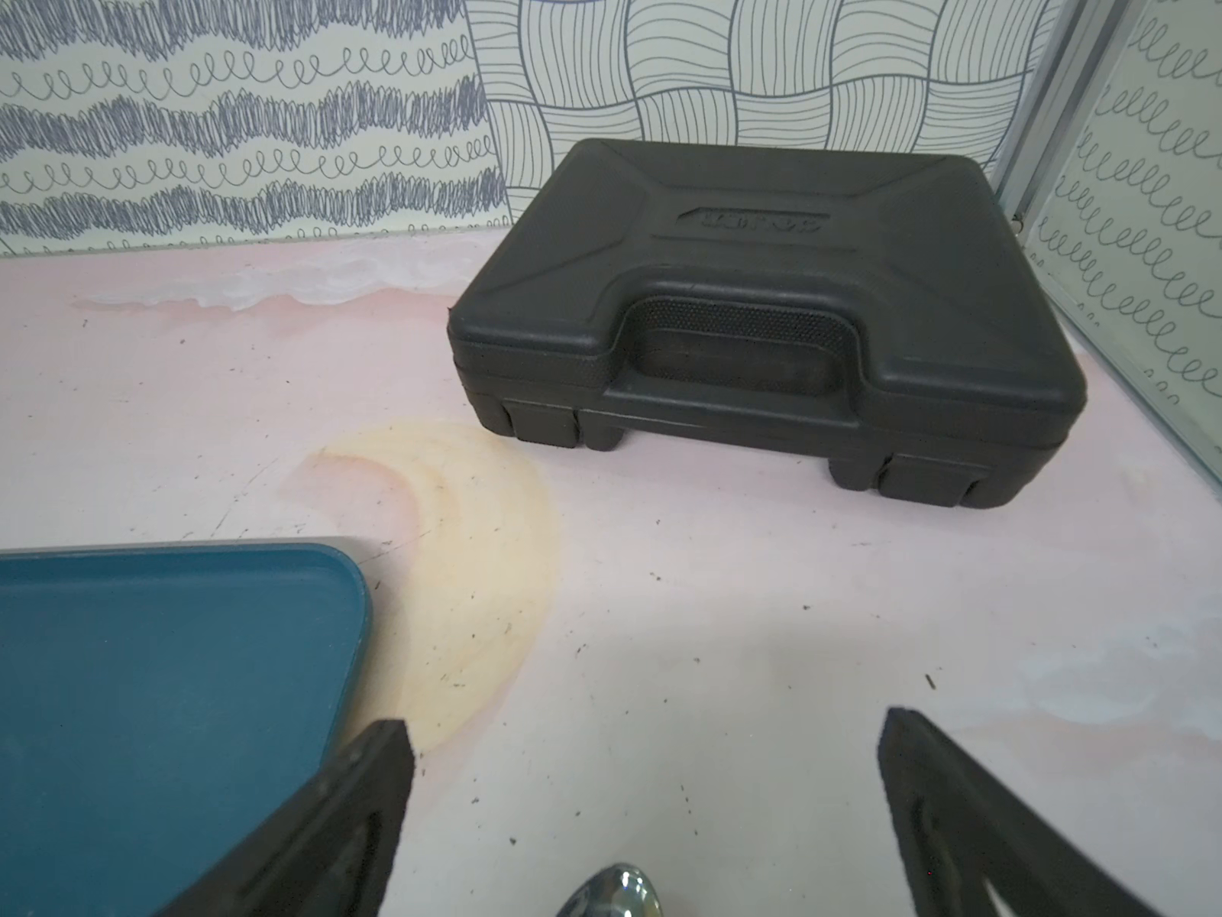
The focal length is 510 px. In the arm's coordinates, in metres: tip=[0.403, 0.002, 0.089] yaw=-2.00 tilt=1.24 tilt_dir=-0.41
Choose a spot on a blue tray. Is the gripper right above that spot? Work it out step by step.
Blue tray: pixel (134, 685)
Going straight down, the gripper lands at: (649, 832)
Error right in the image ≈ -0.179 m
Error up in the image ≈ 0.037 m
Image right, in the arm's axes = (cos(yaw), sin(yaw)) = (cos(-2.00), sin(-2.00)) = (-0.416, -0.909)
Image up, in the arm's axes = (-sin(yaw), cos(yaw)) = (0.909, -0.416)
Move = error right · image right + error up · image up = -0.179 · (-0.416, -0.909) + 0.037 · (0.909, -0.416) = (0.108, 0.147) m
New position = tip + move = (0.403, 0.002) + (0.108, 0.147) = (0.511, 0.149) m
Length of the move = √(0.108² + 0.147²) = 0.182 m
Lined up (within 0.02 m)? 0.182 ≥ 0.02, so no
